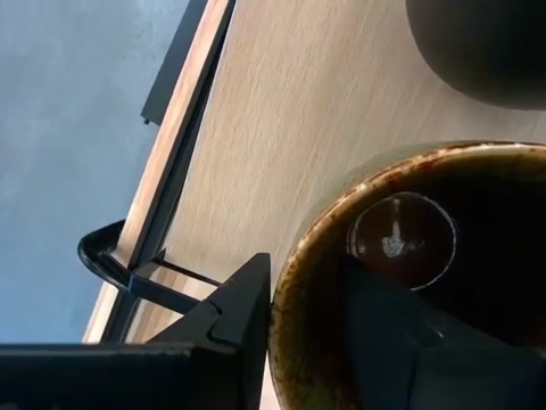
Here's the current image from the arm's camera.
<question>I need the actual distance from point (7, 204) to point (167, 378), not the on-screen one.
A) 62.6 inches
B) 126.5 inches
C) 255.7 inches</question>
<answer>A) 62.6 inches</answer>
<question>Compared with point (261, 81), is point (532, 88) closer to the camera?
A) No
B) Yes</question>
<answer>B) Yes</answer>
<question>Tell me the distance between the camera and point (377, 76).
A) 15.1 inches
B) 21.6 inches
C) 10.5 inches
D) 7.3 inches</question>
<answer>D) 7.3 inches</answer>
<question>How far into the scene is point (167, 378), counting from the camera?
A) 2.0 inches
B) 0.9 inches
C) 1.4 inches</question>
<answer>C) 1.4 inches</answer>
